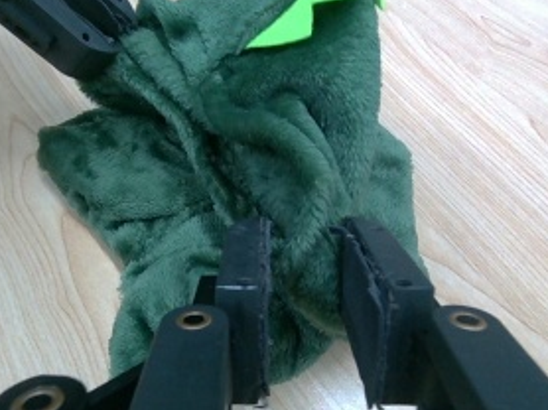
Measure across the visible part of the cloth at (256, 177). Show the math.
Physical size ≈ 13.5 cm
Edge pixels: (84, 216), (403, 145)
Size in the image = √((403 − 84)² + (216 − 145)²) = 327 px
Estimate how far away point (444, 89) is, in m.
0.24
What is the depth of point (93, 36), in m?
0.15
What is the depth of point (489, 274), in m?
0.18
